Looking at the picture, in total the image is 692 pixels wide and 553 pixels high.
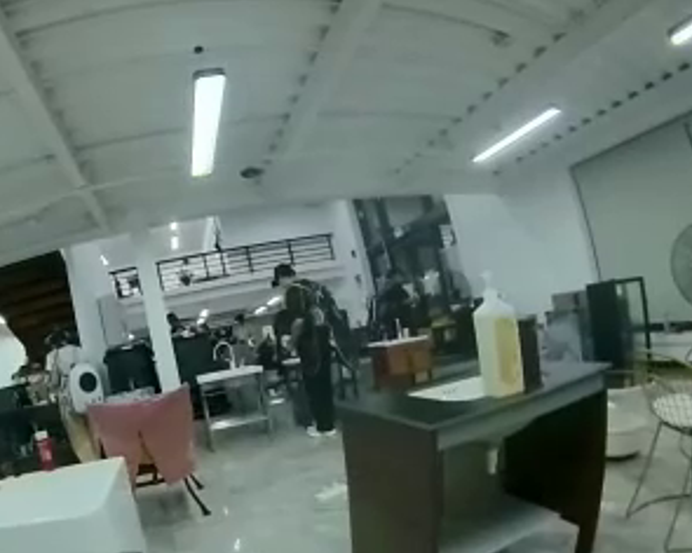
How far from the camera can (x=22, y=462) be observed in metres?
2.012

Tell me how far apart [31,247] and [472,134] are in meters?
4.780

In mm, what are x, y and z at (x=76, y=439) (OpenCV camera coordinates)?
(-2104, 1243, 2067)

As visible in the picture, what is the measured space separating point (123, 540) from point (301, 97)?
10.302ft

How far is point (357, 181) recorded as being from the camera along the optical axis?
4.581 meters

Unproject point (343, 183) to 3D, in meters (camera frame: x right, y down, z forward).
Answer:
(0.000, -1.084, 4.505)

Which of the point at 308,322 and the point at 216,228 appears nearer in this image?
the point at 308,322

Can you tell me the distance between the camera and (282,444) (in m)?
3.086

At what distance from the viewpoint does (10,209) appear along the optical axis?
7.270ft

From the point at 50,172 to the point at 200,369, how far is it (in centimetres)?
241.5

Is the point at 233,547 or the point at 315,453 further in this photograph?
the point at 315,453

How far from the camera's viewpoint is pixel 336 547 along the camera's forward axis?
4.476 feet

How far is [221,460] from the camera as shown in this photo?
2733mm

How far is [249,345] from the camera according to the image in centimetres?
378.6

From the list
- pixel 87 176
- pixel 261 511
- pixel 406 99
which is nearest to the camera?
pixel 261 511

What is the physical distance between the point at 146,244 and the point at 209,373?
5.048 feet

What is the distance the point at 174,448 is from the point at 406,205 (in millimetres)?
4508

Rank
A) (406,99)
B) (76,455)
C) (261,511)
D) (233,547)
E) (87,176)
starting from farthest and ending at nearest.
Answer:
(406,99) → (87,176) → (76,455) → (261,511) → (233,547)

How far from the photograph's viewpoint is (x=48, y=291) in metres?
3.187

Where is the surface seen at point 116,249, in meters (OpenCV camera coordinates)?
(-2.613, -0.469, 3.707)

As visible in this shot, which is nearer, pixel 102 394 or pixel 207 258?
pixel 102 394

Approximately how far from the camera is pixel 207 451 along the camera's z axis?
119.06 inches

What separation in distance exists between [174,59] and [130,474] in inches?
99.56
